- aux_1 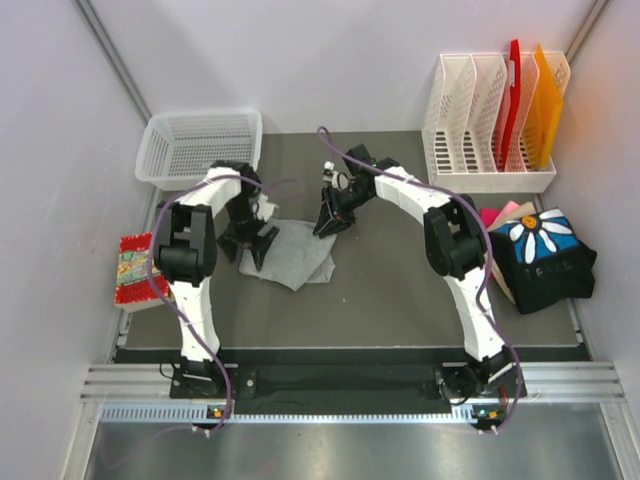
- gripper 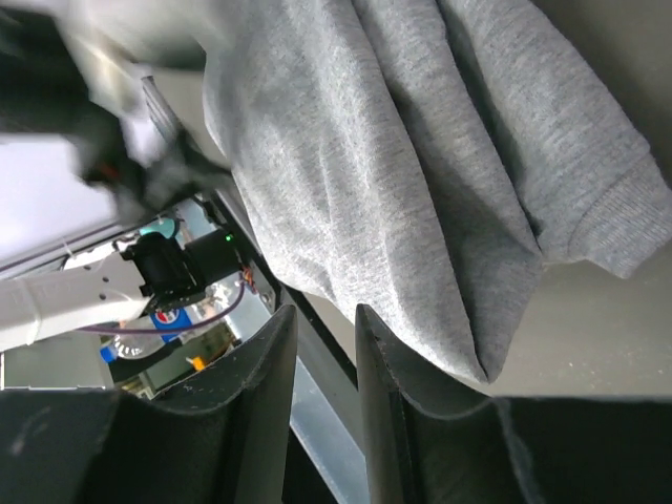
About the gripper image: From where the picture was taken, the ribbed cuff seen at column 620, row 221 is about 0.11 m away.
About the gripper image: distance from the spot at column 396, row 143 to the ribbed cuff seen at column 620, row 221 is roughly 0.07 m
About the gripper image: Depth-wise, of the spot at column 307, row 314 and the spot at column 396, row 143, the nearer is the spot at column 396, row 143.
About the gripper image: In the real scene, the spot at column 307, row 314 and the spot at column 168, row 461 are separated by 0.43 m, point to point.
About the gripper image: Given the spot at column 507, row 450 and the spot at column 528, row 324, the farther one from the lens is the spot at column 528, row 324.
